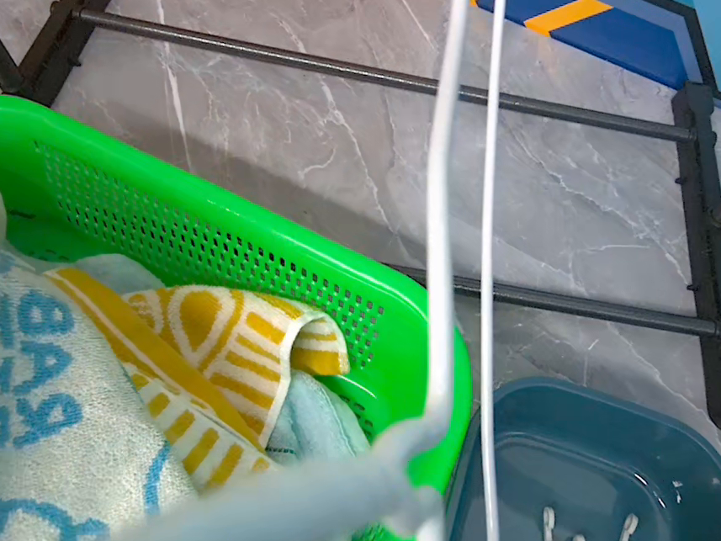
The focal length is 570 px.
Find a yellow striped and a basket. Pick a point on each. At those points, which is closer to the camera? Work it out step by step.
Yellow striped: pixel (583, 7), depth ≈ 55.6 cm
Basket: pixel (89, 197), depth ≈ 37.3 cm
Compare the depths: 37.3 < 55.6
Answer: basket
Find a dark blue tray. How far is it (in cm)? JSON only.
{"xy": [600, 459], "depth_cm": 38.3}
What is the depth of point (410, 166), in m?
0.489
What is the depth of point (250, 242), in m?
0.341
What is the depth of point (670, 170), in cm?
52.5
